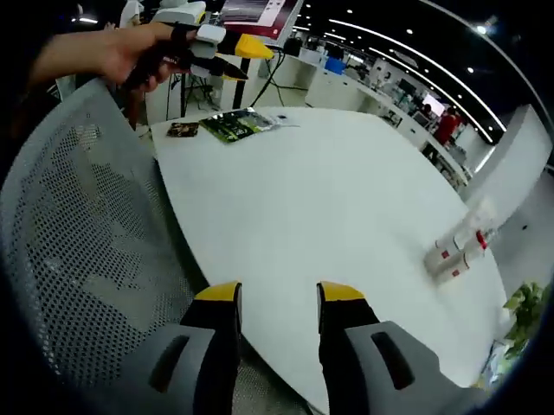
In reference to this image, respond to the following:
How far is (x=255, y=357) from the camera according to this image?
13.2cm

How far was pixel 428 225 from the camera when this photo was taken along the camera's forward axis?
358 millimetres

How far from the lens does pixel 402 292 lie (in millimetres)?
218

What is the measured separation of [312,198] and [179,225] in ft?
0.660

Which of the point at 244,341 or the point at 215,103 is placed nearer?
the point at 244,341

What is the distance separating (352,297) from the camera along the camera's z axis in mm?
86

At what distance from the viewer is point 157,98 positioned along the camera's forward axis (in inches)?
46.82

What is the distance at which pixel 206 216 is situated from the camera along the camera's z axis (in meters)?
0.218

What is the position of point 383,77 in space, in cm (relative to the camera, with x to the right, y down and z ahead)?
(332.1, -402.4, 403.6)

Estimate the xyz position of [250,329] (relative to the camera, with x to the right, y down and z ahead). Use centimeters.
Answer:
(-2.8, 12.6, 15.1)

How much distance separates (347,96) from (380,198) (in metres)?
2.587

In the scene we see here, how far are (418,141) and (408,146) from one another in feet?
4.768

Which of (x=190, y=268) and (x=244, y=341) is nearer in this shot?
(x=244, y=341)

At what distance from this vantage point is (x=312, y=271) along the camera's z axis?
0.211 metres

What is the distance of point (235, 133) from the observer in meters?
0.341

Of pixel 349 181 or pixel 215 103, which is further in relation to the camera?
pixel 215 103

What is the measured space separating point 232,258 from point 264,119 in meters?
0.348

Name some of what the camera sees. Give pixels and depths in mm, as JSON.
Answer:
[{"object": "large white table", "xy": [329, 199], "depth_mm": 301}]
